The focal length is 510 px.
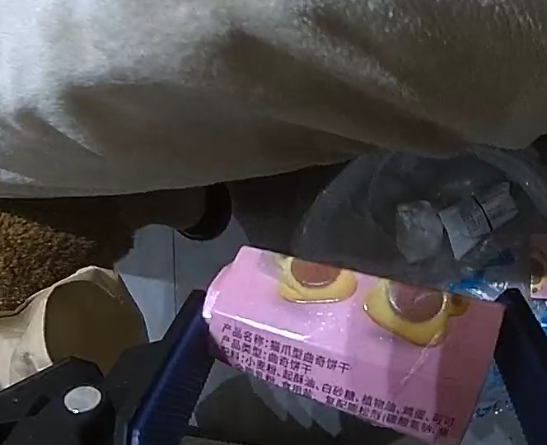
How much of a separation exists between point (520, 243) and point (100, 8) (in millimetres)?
442

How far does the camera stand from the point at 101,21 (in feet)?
0.39

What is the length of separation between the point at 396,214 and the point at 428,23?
0.42 metres

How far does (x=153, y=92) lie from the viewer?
0.14 m

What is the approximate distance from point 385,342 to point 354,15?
0.07m

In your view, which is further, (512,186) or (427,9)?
(512,186)

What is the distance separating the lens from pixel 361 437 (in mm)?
567

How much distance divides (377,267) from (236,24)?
1.474 ft

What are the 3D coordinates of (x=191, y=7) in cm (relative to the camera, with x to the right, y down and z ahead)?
(-1.9, -4.7, 10.5)

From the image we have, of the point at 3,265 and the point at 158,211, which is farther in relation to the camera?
the point at 158,211

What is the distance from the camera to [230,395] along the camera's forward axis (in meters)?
0.69

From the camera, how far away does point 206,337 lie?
0.11 m

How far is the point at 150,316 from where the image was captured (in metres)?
0.79

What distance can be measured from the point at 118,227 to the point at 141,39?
36.5 cm

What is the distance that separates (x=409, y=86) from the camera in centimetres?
12.0

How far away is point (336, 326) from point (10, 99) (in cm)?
14.0

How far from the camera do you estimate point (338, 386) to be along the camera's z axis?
101 mm

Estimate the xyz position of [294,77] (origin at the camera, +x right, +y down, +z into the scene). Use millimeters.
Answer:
(5, -35, 120)

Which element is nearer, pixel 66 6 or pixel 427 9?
pixel 427 9

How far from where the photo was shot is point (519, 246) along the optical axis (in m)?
0.45

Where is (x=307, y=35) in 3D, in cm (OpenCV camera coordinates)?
(0.7, -4.0, 10.3)

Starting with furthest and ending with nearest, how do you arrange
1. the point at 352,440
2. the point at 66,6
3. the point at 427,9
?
1. the point at 352,440
2. the point at 66,6
3. the point at 427,9

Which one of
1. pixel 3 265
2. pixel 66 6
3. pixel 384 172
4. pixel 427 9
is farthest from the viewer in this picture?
pixel 384 172
